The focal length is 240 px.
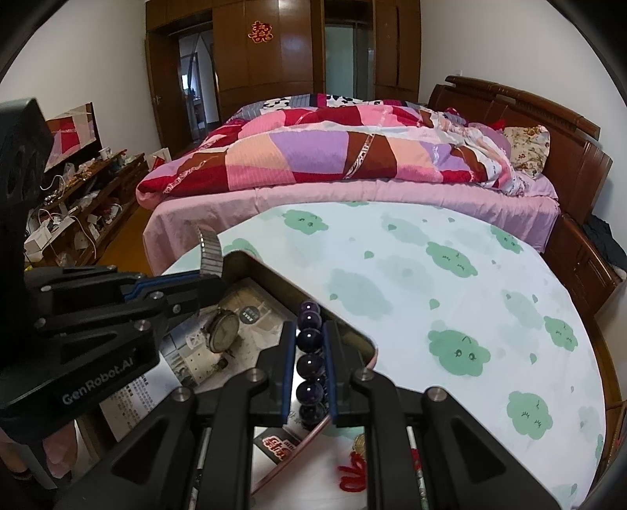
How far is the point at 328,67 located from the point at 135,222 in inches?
131.70

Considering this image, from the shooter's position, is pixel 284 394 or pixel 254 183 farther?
pixel 254 183

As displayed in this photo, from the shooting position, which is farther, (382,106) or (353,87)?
(353,87)

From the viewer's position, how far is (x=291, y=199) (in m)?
0.698

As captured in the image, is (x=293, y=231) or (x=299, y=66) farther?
(x=299, y=66)

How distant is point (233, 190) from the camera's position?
0.699 m

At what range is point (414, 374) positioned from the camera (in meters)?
0.166

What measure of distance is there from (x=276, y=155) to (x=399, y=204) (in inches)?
19.55

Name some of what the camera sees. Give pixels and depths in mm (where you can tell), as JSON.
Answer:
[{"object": "open box", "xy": [274, 275], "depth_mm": 191}, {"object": "purple bead bracelet", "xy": [309, 365]}]

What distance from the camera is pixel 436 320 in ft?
0.651

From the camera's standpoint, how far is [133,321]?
74mm

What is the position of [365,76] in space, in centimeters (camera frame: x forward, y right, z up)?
(239.4, 80.0, 256.9)

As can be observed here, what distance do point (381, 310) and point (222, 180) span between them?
65.9cm

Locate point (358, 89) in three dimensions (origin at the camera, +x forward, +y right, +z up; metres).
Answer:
(2.743, 0.774, 2.610)

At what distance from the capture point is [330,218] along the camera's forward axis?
310mm

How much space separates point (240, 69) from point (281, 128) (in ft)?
7.887

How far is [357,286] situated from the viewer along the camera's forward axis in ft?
0.767

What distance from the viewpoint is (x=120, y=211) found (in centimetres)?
147.3
